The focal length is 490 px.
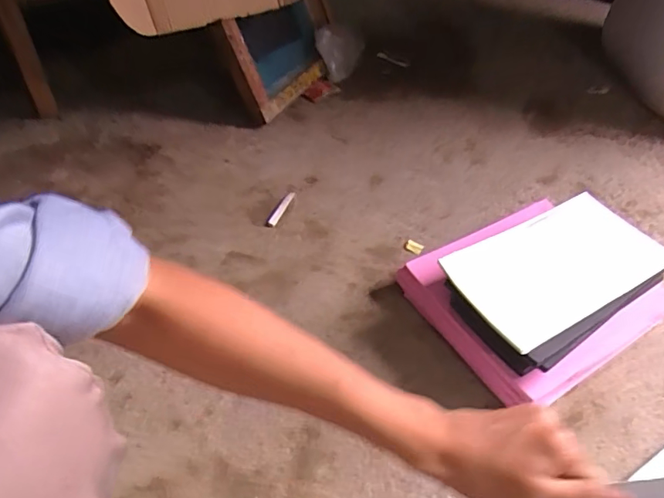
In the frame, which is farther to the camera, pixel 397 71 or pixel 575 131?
pixel 397 71

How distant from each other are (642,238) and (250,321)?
1.914 ft

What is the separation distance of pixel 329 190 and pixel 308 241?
0.434 ft

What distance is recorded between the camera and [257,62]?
3.335ft

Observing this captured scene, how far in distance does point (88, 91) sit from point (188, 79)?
0.252 m

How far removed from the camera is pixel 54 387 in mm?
207

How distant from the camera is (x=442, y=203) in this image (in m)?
0.864

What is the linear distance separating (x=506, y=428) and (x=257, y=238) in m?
0.558

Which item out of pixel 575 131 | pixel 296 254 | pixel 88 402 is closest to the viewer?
pixel 88 402

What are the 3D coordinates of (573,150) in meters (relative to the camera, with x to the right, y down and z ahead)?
(0.496, -0.203, 0.962)

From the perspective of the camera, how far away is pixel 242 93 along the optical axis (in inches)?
38.80

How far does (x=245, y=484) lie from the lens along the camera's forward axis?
544 mm

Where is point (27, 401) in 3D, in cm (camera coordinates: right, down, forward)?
(-11.0, 5.5, 19.0)

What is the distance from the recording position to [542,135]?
39.08 inches

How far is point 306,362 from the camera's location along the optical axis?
30.9cm

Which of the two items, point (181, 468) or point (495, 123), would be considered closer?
point (181, 468)

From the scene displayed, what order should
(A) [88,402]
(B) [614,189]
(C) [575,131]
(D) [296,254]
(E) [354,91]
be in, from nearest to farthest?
(A) [88,402] → (D) [296,254] → (B) [614,189] → (C) [575,131] → (E) [354,91]

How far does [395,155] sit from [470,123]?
216 millimetres

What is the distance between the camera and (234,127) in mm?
1004

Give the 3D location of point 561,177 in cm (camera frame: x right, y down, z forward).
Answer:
(44.1, -13.7, 90.3)

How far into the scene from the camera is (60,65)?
1.076 metres

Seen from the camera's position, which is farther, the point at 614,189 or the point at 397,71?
the point at 397,71

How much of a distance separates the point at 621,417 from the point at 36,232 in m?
0.642
